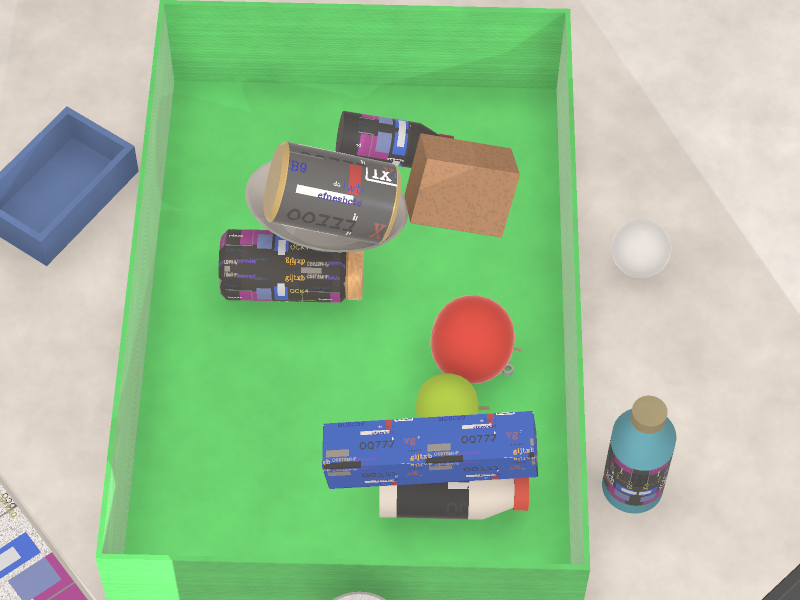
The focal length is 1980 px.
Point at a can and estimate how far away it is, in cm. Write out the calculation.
Pixel: (332, 193)
Opposite edges: (267, 179), (398, 205)
Size in the image = sqrt((398 - 267)^2 + (205 - 179)^2) = 134 px
Actual size ≈ 12.2 cm
Depth = focal length * actual size / size in the image = 1980 * 12.2 / 134 = 180.3 cm
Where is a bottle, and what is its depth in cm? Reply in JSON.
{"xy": [380, 138], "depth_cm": 187.8}
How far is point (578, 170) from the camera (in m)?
1.972
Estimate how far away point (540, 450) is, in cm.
179.4
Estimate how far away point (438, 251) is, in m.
1.913
